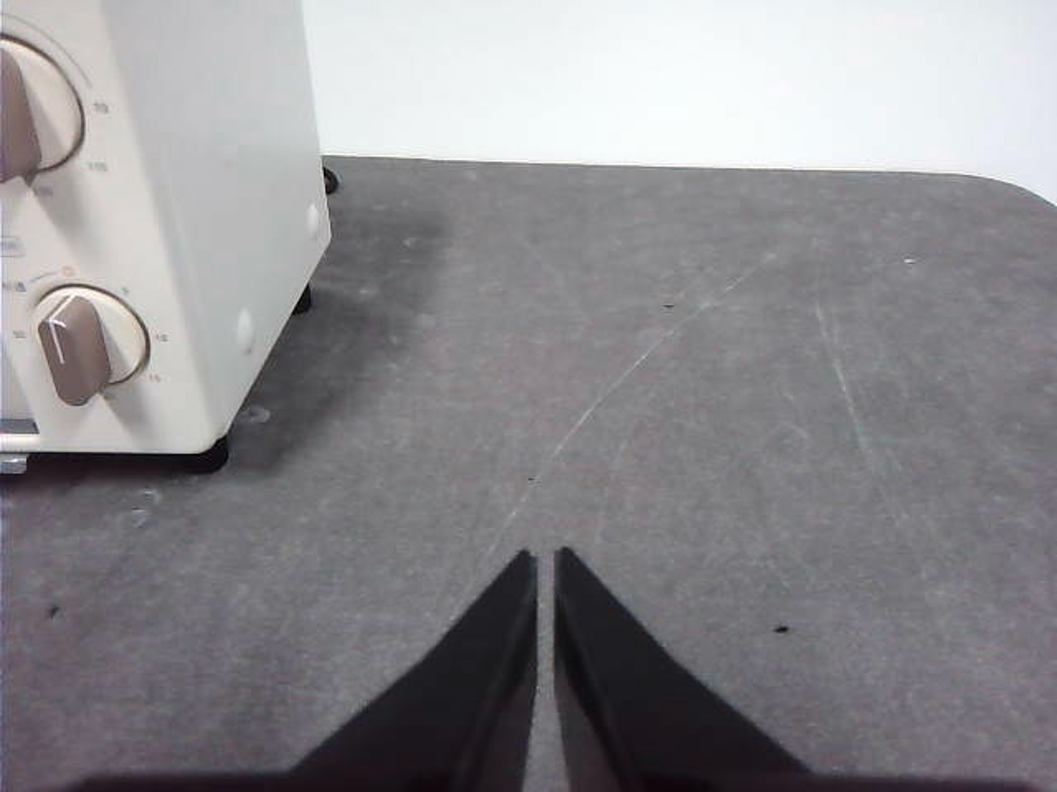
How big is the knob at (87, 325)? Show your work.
Physical size ≈ 3.3 cm
Endpoints: (75, 288), (107, 383)
Apparent size = √((107 − 75)² + (383 − 288)²) = 100 px
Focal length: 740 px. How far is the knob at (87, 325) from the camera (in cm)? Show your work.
Distance = focal length × physical size ÷ apparent size = 740 × 3.3 ÷ 100 = 24.4 cm
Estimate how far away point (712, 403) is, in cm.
37.3
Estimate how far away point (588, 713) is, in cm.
8.2
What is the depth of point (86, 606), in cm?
25.4
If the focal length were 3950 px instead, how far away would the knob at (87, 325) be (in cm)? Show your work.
Distance = focal length × physical size ÷ apparent size = 3950 × 3.3 ÷ 100 = 130.3 cm
